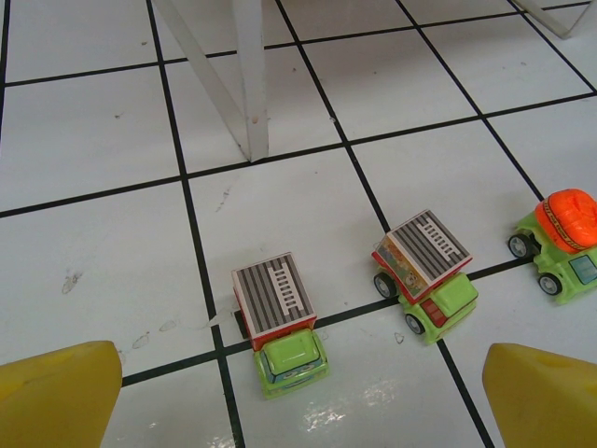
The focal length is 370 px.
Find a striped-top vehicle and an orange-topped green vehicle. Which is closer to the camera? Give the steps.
Striped-top vehicle: at (420, 257), depth: about 15.5 cm
Orange-topped green vehicle: at (558, 232), depth: about 17.5 cm
Depths: 15.5 < 17.5
Answer: striped-top vehicle
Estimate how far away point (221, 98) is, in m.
0.24
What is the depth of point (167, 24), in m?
0.27
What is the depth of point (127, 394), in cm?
15.5
